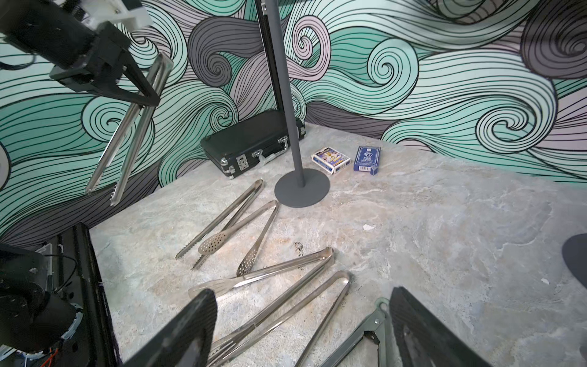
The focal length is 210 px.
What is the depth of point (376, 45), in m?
0.556
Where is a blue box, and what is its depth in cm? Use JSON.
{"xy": [367, 153], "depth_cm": 57.1}
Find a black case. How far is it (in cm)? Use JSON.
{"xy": [257, 136], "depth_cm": 64.7}
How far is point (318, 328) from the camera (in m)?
0.296
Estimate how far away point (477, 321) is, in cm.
27.7
